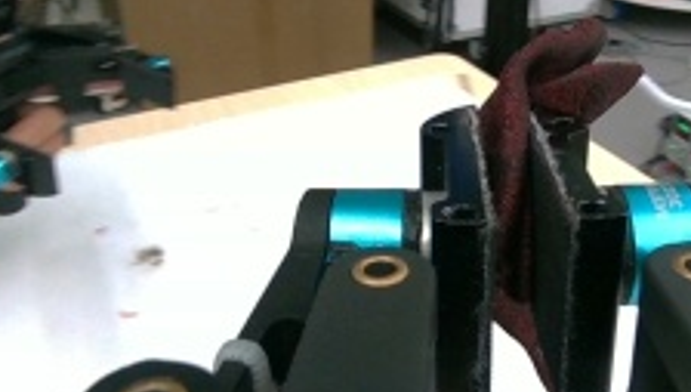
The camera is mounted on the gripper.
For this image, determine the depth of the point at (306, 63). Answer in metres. It's roughly 2.182 metres from the lens.
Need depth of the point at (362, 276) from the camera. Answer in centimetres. I'd estimate 6.8 centimetres.
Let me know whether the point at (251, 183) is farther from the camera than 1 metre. No
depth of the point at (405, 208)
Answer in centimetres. Looks like 8.6 centimetres.
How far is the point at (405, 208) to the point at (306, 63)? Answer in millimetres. Somewhere around 2145 millimetres.
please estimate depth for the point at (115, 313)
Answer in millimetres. That's 441 millimetres.
